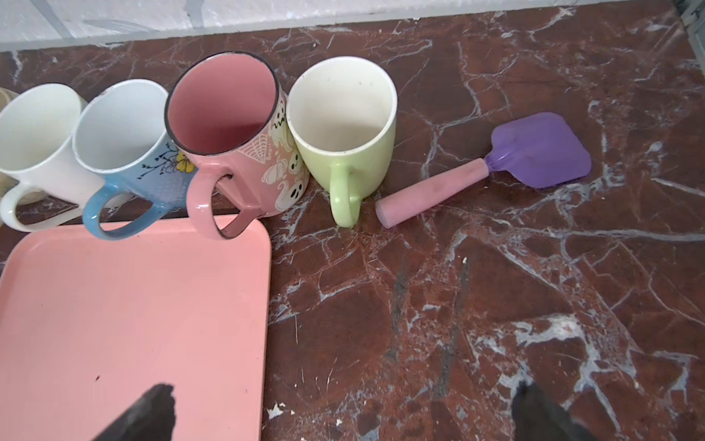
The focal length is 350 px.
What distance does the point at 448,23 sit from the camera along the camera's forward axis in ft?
1.321

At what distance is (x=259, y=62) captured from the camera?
253mm

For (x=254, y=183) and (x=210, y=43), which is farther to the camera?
(x=210, y=43)

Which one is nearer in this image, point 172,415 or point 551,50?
point 172,415

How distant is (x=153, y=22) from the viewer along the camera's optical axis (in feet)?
1.522

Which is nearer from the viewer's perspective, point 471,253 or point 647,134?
point 471,253

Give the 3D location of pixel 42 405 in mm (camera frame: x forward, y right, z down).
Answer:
(299, -266, 148)

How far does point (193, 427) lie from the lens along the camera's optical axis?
0.283 m

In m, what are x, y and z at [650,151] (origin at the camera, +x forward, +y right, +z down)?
(0.330, 0.273, -0.060)

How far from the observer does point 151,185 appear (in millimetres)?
274

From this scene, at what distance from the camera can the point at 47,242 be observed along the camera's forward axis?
35.0 cm

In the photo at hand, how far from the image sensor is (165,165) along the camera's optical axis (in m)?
0.267

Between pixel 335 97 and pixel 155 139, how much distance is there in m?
0.168

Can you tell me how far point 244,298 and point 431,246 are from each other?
172 millimetres

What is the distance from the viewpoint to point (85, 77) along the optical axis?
431 millimetres

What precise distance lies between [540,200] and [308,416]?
0.864 ft

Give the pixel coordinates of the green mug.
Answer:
[342, 129]

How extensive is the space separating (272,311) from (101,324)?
0.522 ft
